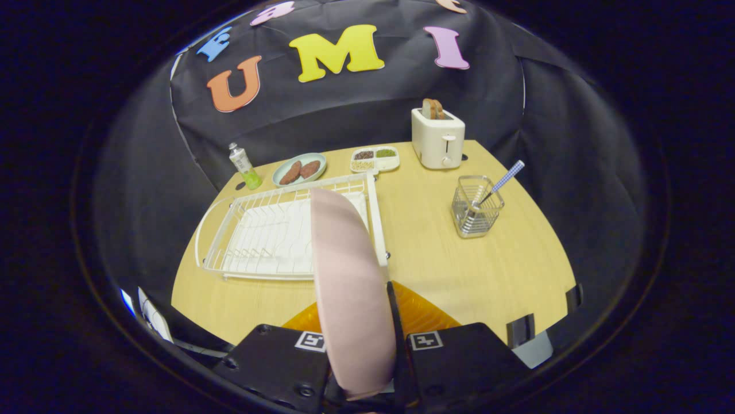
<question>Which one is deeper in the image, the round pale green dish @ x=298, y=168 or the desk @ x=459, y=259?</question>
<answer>the round pale green dish</answer>
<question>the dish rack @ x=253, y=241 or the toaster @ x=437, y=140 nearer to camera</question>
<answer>the dish rack</answer>
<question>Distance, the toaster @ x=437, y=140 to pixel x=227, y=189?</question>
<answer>approximately 86.0 cm</answer>
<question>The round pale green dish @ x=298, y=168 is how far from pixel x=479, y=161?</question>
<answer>approximately 66.0 cm</answer>
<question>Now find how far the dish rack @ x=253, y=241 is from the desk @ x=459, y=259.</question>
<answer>approximately 46.1 cm</answer>
